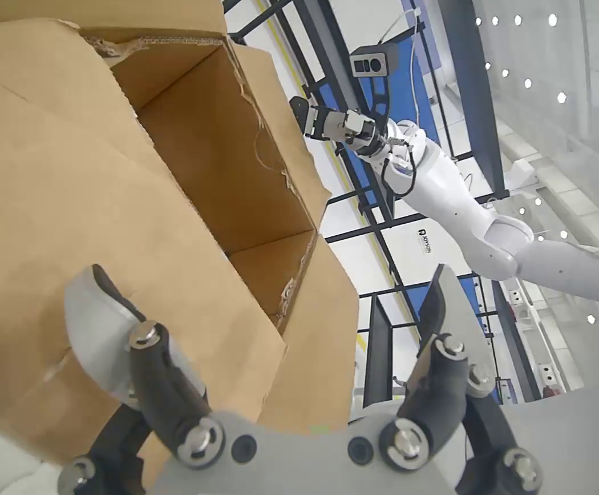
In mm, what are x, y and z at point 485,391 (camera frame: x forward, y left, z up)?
(74, -53, -41)

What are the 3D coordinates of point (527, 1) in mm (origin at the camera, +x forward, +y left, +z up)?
(3477, -3187, 3456)

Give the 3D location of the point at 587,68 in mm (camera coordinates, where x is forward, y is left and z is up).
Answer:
(3238, -3803, 2383)

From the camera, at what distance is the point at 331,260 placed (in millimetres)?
349

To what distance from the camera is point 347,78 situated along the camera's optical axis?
0.938 m

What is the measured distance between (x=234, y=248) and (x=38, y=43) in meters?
0.318

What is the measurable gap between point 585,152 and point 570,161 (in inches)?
11.69

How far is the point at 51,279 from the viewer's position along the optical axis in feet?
0.312

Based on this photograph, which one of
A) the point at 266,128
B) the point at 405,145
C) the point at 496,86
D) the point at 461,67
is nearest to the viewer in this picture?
the point at 266,128

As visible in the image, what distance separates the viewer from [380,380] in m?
1.443

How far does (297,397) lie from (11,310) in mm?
185

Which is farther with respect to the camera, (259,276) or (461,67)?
(461,67)

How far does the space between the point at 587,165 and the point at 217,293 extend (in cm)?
604.2

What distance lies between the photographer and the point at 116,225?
12.2 cm

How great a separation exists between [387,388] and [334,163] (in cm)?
244.6

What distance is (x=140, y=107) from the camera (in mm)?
317

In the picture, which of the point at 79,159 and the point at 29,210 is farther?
the point at 79,159

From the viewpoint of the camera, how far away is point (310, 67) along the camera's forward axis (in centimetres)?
274.2

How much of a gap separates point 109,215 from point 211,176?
0.803 ft

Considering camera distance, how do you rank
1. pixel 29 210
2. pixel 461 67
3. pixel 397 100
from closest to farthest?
pixel 29 210 < pixel 461 67 < pixel 397 100

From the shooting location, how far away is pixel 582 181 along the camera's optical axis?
409.7 centimetres

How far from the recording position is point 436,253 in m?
3.425

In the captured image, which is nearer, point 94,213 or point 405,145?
point 94,213
